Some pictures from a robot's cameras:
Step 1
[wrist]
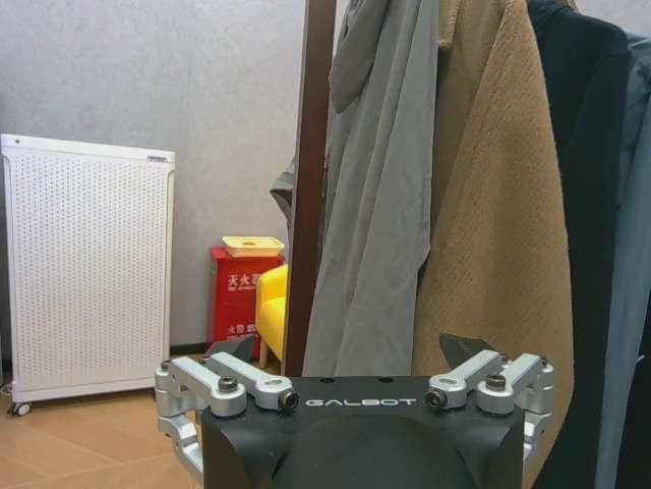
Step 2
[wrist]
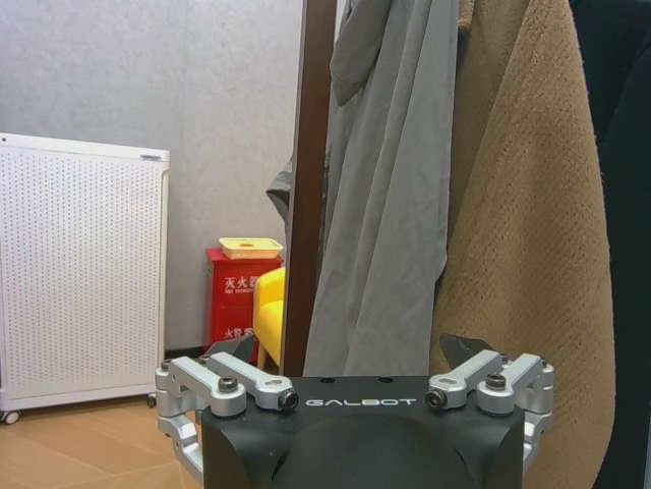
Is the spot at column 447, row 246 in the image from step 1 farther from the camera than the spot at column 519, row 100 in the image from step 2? Yep
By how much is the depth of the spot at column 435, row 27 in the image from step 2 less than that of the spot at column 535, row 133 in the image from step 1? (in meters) 0.05
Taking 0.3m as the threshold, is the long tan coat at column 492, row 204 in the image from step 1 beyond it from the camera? Yep
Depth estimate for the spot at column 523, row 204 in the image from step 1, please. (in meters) 0.36
